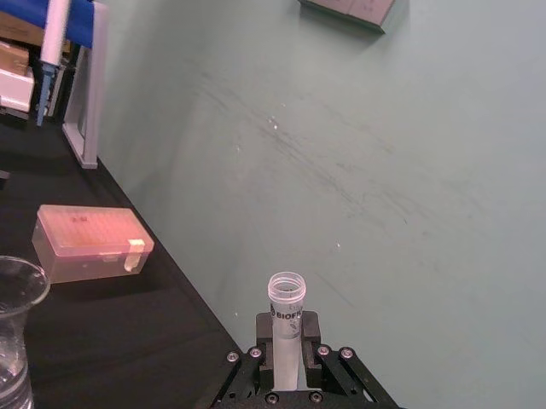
Check whether the width of the pink tip box is under 13 cm.
Answer:
Yep.
Now determine: the pink tip box or the test tube, which is farther from the camera?
Answer:
The pink tip box.
